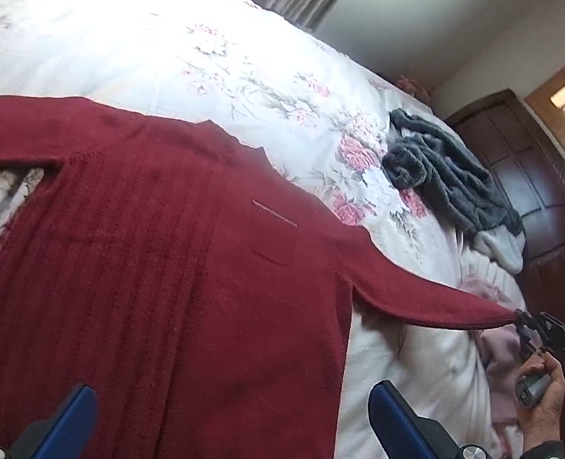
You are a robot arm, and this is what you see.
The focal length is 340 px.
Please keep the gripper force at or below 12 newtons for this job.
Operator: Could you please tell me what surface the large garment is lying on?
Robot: It is lying on a bed with a white floral sheet.
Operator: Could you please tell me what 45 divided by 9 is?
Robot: Five.
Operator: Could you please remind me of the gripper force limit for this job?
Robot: The gripper force limit is 12 newtons.
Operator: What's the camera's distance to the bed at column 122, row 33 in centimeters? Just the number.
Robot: 64.7
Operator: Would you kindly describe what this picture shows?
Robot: A dark red long-sleeved garment is spread out on a floral bedsheet, with a hand-held gripper at the end of one sleeve and a crumpled grey fabric item further back.
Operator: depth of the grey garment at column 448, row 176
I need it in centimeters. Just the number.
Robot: 99.2
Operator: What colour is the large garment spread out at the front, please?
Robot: Dark red, or maroon.
